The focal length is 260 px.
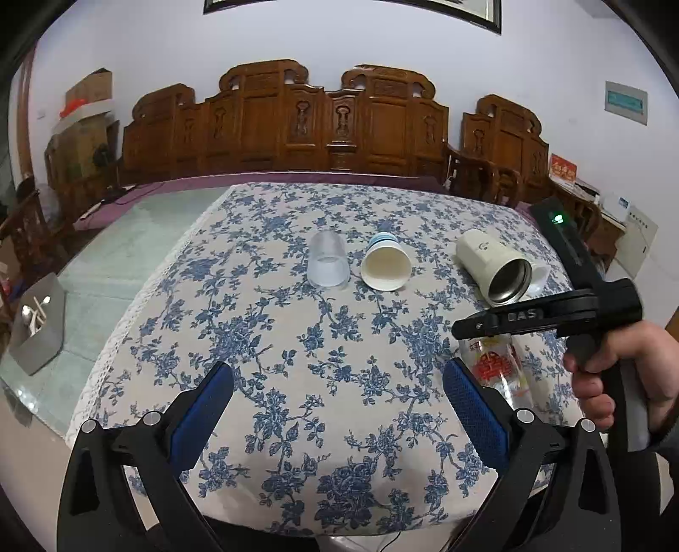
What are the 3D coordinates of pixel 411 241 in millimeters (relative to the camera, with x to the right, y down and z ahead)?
(143, -93, 499)

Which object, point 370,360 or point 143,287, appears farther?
point 143,287

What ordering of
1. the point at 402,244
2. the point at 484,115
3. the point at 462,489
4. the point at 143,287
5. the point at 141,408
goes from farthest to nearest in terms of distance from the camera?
the point at 484,115 → the point at 402,244 → the point at 143,287 → the point at 141,408 → the point at 462,489

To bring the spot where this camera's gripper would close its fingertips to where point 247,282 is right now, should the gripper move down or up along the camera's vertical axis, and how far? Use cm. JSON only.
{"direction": "up", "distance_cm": 4.4}

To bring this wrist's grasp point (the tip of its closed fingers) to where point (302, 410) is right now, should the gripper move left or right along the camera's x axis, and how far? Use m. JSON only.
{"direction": "left", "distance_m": 0.035}

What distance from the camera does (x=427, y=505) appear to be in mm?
158

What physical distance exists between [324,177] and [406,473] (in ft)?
4.10

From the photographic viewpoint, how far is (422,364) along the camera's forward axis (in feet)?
0.92

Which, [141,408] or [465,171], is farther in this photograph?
[465,171]

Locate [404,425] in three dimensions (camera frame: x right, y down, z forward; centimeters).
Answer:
(6.3, 13.1, 22.1)

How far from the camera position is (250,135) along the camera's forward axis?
122.4 centimetres

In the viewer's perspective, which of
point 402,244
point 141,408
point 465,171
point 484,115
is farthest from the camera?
point 484,115

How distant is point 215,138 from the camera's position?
1.21 meters

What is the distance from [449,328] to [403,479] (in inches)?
8.14

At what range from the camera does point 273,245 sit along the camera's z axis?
18.07 inches

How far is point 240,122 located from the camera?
3.890ft

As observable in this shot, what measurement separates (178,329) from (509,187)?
1.21 meters

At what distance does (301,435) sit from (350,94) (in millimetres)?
1509

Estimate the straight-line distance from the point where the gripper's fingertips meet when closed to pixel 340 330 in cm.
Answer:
18.6

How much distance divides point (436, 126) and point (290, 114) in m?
0.81

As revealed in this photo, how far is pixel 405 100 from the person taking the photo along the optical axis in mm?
1138

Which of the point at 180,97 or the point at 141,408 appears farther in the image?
the point at 180,97

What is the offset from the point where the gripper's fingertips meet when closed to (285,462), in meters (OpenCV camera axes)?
(-0.046, 0.117, 0.059)

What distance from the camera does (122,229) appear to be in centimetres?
53.2

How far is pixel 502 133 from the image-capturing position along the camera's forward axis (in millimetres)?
1173

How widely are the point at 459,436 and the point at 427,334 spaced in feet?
0.45

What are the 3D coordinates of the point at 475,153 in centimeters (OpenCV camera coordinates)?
(82.3, -81.3, 126.1)
